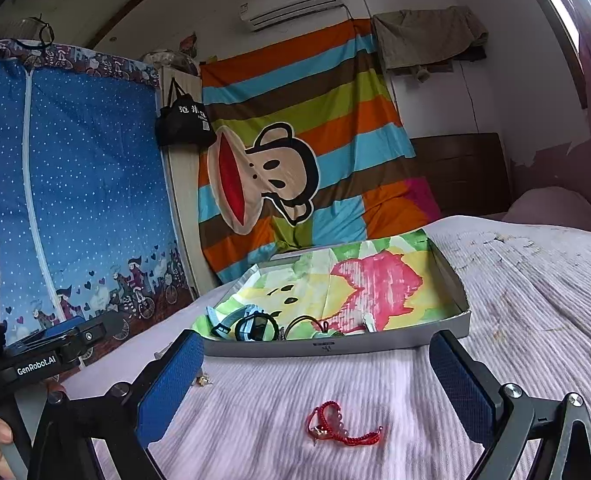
Q1. How far does the camera sit from point column 156, row 92?
A1. The depth is 4.0 ft.

Q2. Who's closer to the camera, point column 278, row 73 or point column 170, row 212?
A2. Should be point column 170, row 212.

Q3. How far is it from point column 232, row 99 over to point column 492, row 120?
A3. It comes to 5.7 ft.

Q4. How far apart, point to point, are point column 156, row 92 and point column 174, row 134?
A4. Roughly 1.1 ft.

